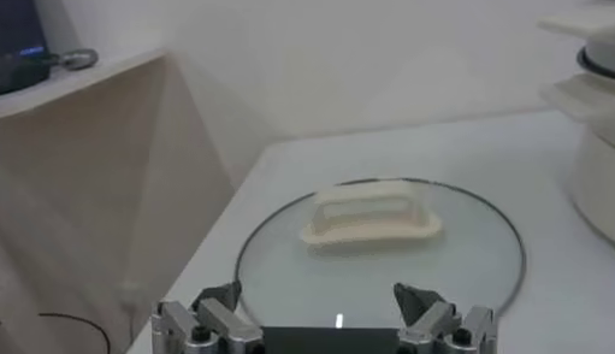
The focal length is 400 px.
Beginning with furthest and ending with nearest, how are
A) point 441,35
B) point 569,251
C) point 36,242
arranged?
point 36,242 > point 441,35 > point 569,251

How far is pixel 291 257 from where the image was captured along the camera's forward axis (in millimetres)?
419

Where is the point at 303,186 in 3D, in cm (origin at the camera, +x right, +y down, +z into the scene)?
(-0.5, 1.3, 56.2)

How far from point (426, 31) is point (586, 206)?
37.4 cm

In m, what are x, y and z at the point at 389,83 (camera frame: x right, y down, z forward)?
(0.138, -0.156, 0.675)

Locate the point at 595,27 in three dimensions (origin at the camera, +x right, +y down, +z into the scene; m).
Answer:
(0.188, -0.097, 0.261)

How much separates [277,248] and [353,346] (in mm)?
289

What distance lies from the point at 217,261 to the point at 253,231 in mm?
57

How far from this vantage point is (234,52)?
27.83 inches

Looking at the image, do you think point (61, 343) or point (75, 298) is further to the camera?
point (61, 343)

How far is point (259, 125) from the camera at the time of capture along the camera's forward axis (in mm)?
756

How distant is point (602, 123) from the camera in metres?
0.295

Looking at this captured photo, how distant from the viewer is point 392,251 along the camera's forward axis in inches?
15.51

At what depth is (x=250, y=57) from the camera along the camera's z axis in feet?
2.313

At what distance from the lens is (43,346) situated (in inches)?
40.21

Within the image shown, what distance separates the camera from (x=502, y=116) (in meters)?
0.638

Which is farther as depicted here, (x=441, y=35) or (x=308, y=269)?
(x=441, y=35)

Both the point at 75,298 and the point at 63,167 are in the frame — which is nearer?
the point at 63,167

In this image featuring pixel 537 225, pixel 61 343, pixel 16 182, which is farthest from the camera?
pixel 61 343

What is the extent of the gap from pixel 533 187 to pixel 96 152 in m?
0.827

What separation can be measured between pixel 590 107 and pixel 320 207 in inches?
9.11

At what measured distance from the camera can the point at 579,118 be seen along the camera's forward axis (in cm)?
30.0

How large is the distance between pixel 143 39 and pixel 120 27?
47 millimetres
